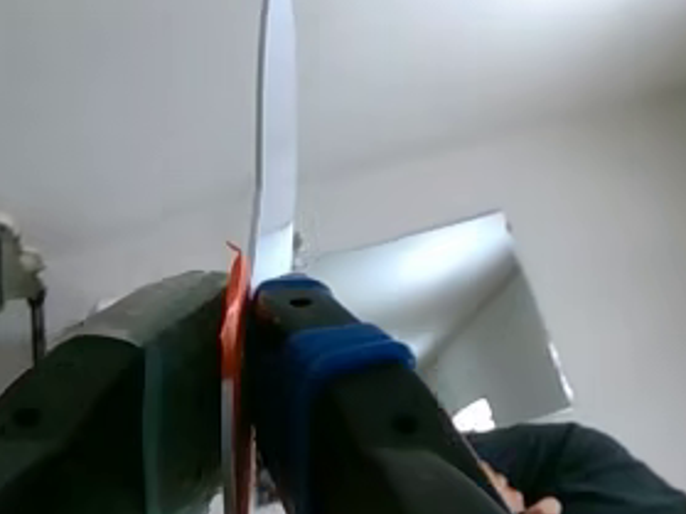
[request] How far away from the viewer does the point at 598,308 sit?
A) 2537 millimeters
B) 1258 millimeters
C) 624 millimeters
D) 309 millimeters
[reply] A)
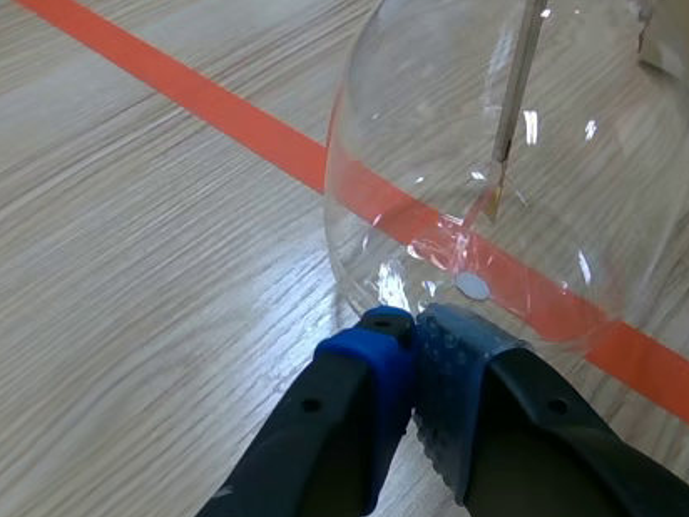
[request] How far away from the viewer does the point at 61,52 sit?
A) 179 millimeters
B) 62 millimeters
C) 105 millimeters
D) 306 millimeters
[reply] D)
